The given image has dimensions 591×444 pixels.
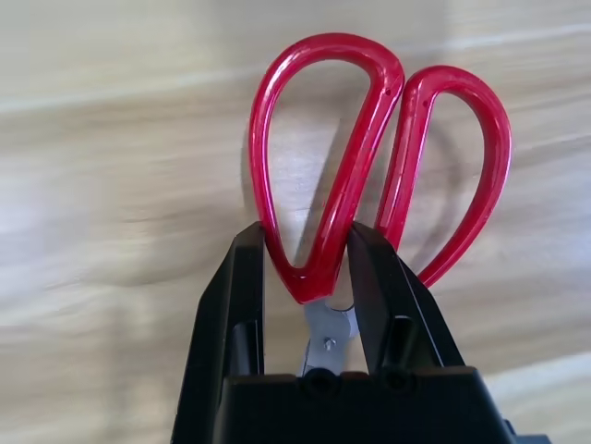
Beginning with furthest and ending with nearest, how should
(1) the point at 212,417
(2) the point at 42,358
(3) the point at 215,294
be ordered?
(2) the point at 42,358 → (3) the point at 215,294 → (1) the point at 212,417

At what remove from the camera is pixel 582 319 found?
161 millimetres

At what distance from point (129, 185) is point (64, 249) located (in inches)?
1.50

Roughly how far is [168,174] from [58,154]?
46 millimetres

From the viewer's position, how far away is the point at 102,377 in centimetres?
15.0

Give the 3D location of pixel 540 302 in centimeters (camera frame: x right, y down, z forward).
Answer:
(10.9, 3.4, 16.1)

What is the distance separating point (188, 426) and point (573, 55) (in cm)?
20.8

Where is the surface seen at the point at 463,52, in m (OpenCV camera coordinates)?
(0.076, -0.077, 0.162)

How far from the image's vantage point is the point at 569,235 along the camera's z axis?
162 mm

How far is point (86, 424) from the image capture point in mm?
149

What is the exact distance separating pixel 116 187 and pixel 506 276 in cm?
17.3

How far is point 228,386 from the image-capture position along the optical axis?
6.2 cm

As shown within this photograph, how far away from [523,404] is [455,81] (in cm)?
14.0

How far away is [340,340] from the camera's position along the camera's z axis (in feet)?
0.475

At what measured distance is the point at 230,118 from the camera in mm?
155

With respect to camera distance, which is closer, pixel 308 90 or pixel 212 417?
pixel 212 417

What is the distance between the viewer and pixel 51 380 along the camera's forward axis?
0.149 metres

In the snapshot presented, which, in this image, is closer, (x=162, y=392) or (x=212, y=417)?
(x=212, y=417)

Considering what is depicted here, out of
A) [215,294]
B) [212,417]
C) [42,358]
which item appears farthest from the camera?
[42,358]

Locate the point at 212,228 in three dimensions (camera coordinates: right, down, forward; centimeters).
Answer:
(-3.5, 0.1, 15.4)

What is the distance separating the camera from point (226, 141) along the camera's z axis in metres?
0.155

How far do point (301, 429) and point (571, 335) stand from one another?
162mm

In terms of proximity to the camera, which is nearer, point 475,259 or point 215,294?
point 215,294
